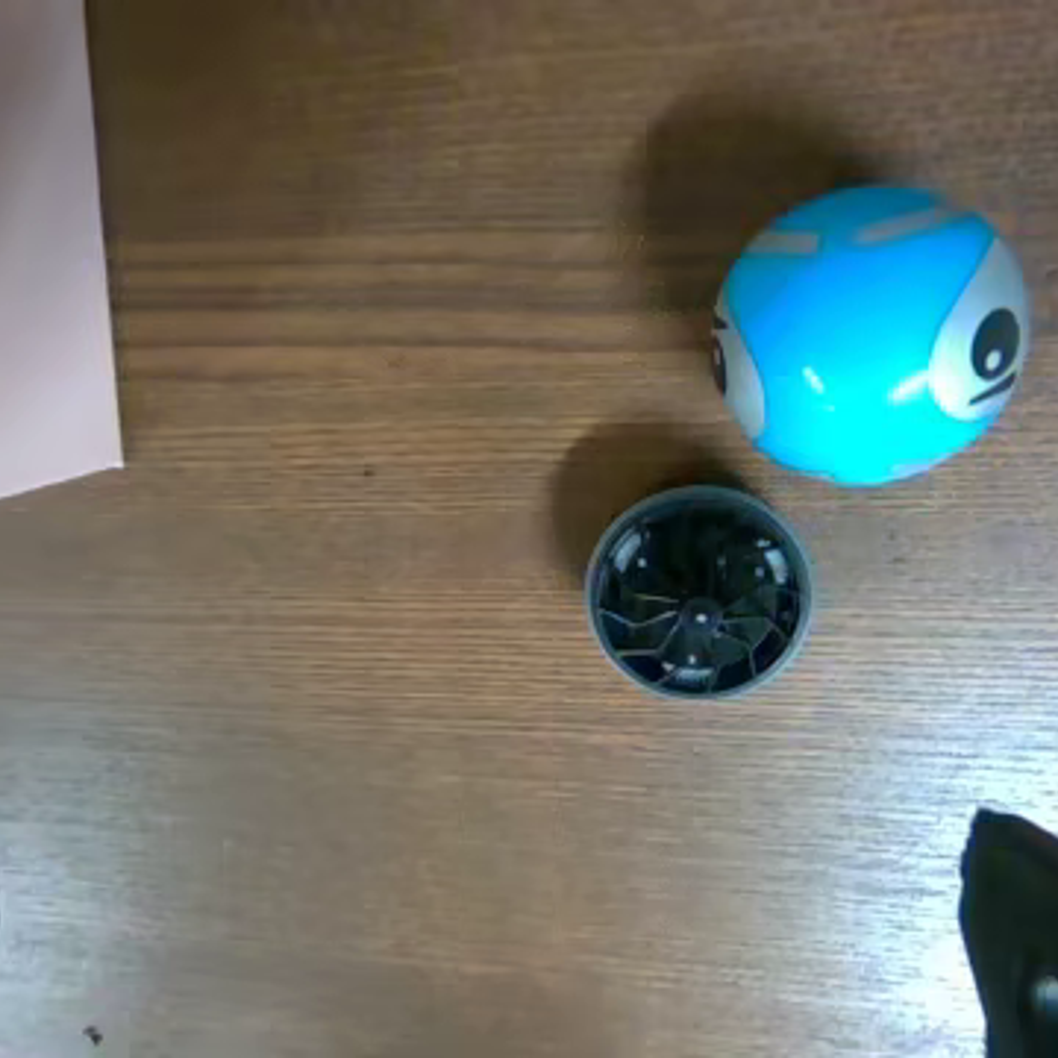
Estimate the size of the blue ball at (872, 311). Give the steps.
Real size ≈ 5.7 cm
Endpoints: (872, 189), (872, 483)
Size in the image = 483 − 189 = 294 px
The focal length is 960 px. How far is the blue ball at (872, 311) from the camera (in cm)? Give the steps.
Distance from the camera = focal length × real size / size in the image = 960 × 5.7 / 294 = 18.6 cm
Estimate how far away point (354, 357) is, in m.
0.252
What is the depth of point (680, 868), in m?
0.264
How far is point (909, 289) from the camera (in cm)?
17.3
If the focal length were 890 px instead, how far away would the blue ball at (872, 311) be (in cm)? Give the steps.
Distance from the camera = focal length × real size / size in the image = 890 × 5.7 / 294 = 17.3 cm
